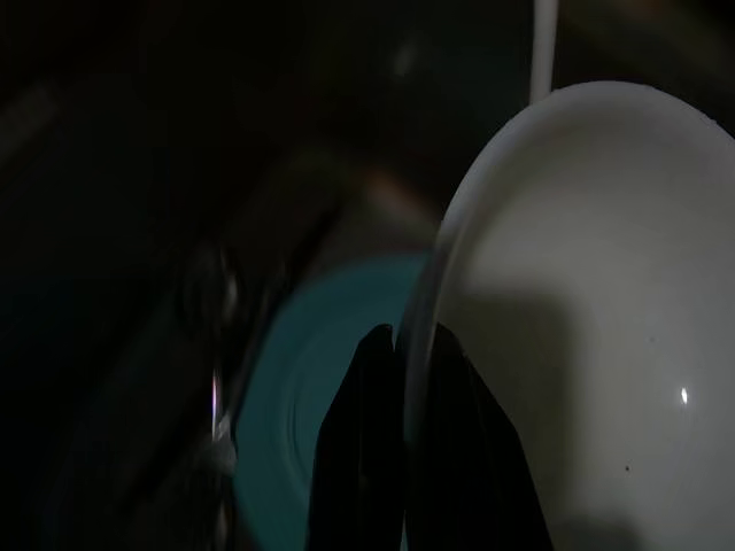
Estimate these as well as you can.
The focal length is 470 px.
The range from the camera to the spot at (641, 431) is 14.1 centimetres.
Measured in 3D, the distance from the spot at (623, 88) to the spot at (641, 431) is 10.1 centimetres.
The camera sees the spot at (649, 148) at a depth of 12.3 centimetres.
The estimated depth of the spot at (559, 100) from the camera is 10.0 centimetres.
